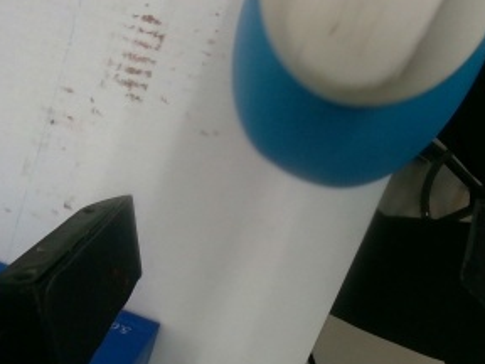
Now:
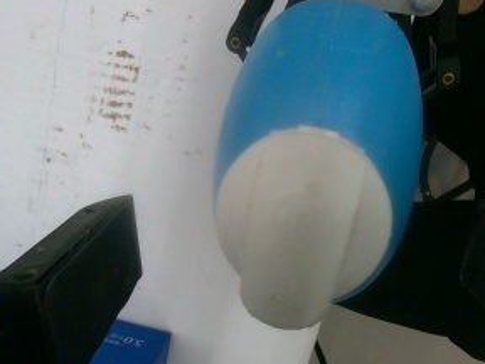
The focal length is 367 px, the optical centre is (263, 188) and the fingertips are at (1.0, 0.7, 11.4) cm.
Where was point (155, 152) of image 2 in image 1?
[169, 128]
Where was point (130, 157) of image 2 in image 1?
[141, 130]
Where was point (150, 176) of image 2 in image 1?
[160, 152]
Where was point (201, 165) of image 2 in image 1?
[217, 148]
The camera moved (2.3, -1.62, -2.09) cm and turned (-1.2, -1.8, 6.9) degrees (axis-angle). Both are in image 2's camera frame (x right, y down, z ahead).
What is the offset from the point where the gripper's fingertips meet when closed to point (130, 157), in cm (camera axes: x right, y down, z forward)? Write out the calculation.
Same point in image 1: (141, 130)
Lens distortion: small
With the camera's turn undone = (141, 130) rotated by (1.2, 1.8, -6.9) degrees = (147, 137)
Shift in y = 137 - 157 = -20 px
Pixels from centre = 137 - 188 = -51 px
Depth = (focal length × move down - pixels from centre × move ahead) / shift = (367 × (-1.62) - (-51) × (-2.09)) / (-20) = (-594.54 - 106.59) / (-20) = -701.13 / (-20) = 35.1 cm
Right of the camera = (x - centre x) × depth / focal length = (130 - 263) × 35.1 / 367 = -12.7 cm
Down from the camera = (y - centre y) × depth / focal length = (157 - 188) × 35.1 / 367 = -3.0 cm
Offset = (right, down, depth) - fingertips = (-12.7, -3.0, 35.1) - (1.0, 0.7, 11.4) = (-13.7, -3.7, 23.7) cm
Between the fingers? no
